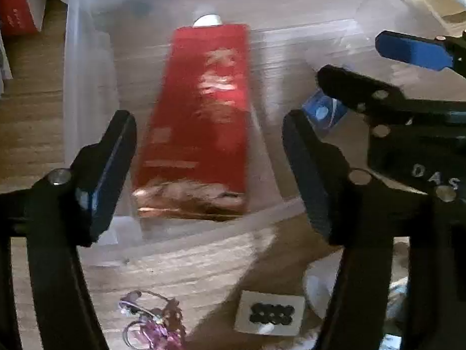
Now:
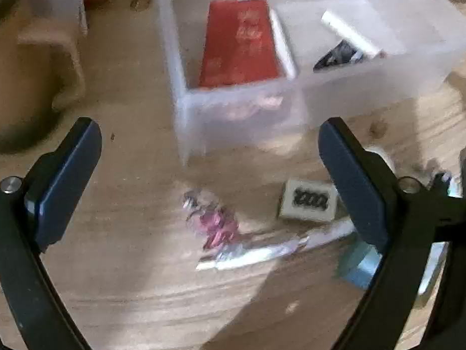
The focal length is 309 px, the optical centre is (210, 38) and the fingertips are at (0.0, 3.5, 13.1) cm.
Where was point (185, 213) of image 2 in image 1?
[124, 319]
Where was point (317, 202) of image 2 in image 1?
[279, 317]
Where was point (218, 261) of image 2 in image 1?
out of view
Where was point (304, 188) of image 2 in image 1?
[263, 303]
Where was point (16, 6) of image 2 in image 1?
out of view
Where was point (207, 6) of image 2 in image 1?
[159, 39]
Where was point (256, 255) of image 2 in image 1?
out of view
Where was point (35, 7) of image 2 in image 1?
out of view
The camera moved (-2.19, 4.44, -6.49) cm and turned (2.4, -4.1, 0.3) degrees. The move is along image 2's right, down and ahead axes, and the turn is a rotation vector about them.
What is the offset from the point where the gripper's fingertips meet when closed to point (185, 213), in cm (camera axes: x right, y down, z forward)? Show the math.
In image 1: (124, 319)
Lens distortion: too large to triangulate
Depth by eye ≈ 16.8 cm
Right of the camera ≈ -1.5 cm
Down from the camera ≈ 10.8 cm
From the fingertips = (right, down, depth) - fingertips = (-1.5, 10.8, 16.8) - (0.0, 3.5, 13.1) = (-1.5, 7.3, 3.7) cm
Between the fingers? no
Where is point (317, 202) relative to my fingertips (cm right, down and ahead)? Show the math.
In image 1: (279, 317)
Lens distortion: too large to triangulate
Depth by eye ≈ 16.0 cm
Right of the camera ≈ 6.5 cm
Down from the camera ≈ 9.9 cm
From the fingertips = (right, down, depth) - fingertips = (6.5, 9.9, 16.0) - (0.0, 3.5, 13.1) = (6.5, 6.4, 2.9) cm
Between the fingers? no
